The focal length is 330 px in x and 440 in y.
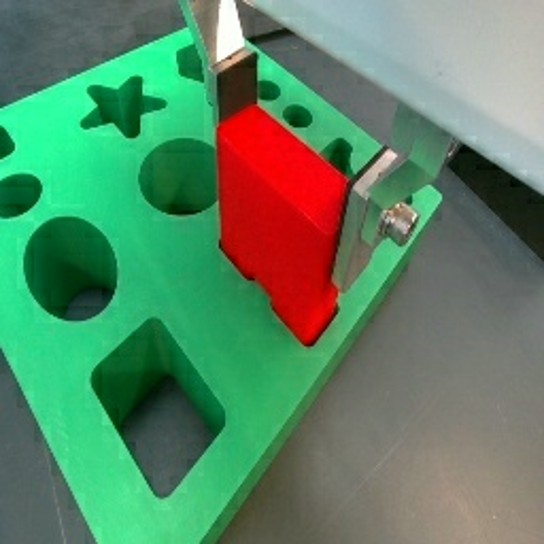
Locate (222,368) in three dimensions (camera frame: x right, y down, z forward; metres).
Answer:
(-0.019, 0.031, 0.147)

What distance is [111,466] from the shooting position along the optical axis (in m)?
0.12

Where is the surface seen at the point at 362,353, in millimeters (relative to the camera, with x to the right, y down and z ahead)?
(62, 38, 214)

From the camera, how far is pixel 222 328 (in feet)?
0.51

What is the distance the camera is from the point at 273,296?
0.16 m

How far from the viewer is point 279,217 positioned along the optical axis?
13.1cm

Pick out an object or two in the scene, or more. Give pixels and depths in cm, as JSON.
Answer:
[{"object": "board", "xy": [256, 394], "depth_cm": 14.4}]

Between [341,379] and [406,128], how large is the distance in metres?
0.14

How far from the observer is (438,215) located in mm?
282

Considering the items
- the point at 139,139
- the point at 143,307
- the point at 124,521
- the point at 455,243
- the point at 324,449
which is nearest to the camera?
the point at 124,521

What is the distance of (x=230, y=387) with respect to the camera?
144 mm

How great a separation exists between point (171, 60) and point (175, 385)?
186 mm

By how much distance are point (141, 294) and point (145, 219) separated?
37 mm

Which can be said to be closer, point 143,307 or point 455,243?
point 143,307

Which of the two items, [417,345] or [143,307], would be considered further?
[417,345]

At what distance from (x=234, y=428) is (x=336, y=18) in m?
0.11

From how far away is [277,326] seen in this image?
160mm

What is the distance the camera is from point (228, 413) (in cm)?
13.8
